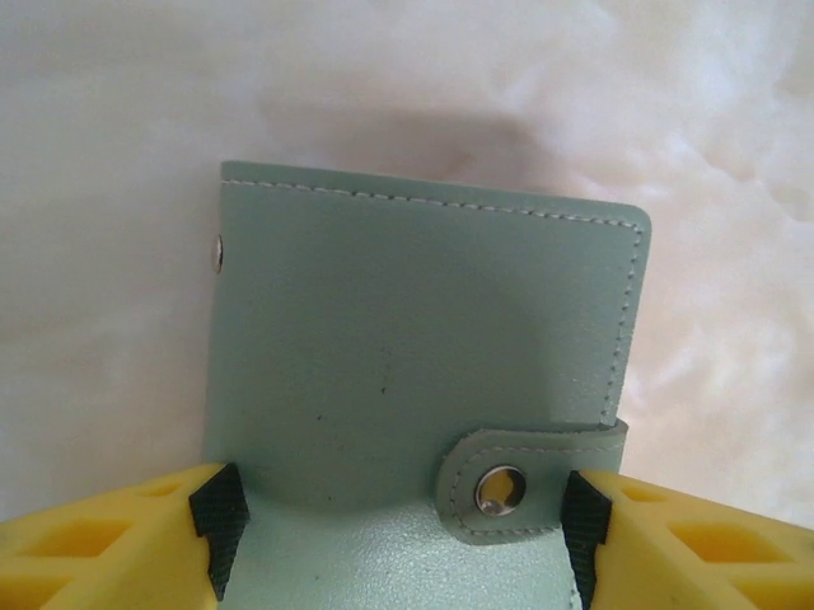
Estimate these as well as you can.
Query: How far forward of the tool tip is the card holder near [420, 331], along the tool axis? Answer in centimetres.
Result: 0.5 cm
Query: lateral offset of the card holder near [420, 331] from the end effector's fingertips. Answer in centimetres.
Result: right 0.3 cm
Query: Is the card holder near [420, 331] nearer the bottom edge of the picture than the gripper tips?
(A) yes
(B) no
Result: B
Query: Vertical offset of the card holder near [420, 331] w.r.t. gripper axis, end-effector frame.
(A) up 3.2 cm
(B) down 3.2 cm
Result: A
